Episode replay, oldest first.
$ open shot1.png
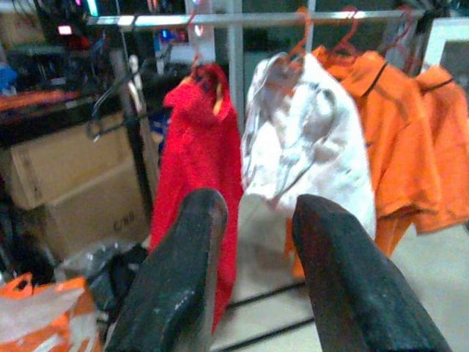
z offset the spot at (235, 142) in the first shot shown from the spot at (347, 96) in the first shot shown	101 mm
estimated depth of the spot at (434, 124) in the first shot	635 mm
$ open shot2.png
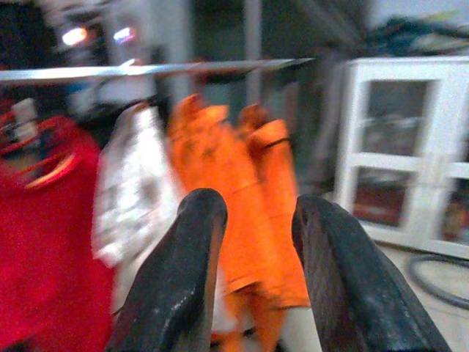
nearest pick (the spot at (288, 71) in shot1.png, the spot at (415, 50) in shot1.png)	The spot at (288, 71) in shot1.png
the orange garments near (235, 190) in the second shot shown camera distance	519 mm
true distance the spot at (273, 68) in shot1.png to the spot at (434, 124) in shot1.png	366 mm
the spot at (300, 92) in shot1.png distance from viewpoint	605 mm
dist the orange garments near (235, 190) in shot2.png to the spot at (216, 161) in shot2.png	66 mm
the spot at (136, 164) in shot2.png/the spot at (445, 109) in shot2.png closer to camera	The spot at (136, 164) in shot2.png
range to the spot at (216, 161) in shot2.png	542 mm
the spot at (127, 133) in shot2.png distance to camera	569 mm
